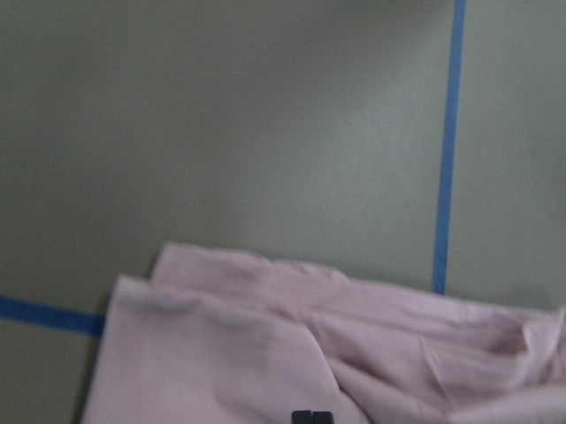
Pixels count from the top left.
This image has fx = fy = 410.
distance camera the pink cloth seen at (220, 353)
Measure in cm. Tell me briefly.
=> 21.7 centimeters from the camera.
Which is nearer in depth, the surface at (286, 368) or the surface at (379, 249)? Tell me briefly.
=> The surface at (286, 368) is closer.
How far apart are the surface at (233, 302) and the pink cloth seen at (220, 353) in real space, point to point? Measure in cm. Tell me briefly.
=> Somewhere around 2.7 centimeters.
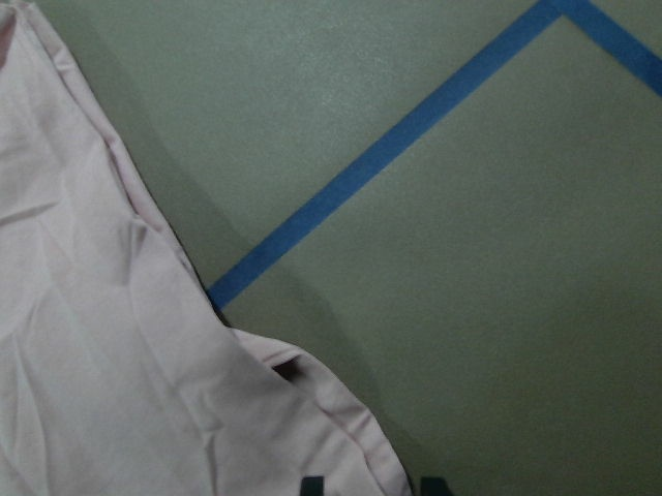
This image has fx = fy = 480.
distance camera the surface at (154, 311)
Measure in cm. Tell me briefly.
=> 18.5 centimeters from the camera.
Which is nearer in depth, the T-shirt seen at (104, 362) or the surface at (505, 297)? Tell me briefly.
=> The surface at (505, 297) is closer.
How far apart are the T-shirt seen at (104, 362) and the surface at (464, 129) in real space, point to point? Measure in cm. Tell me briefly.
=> Somewhere around 16.4 centimeters.
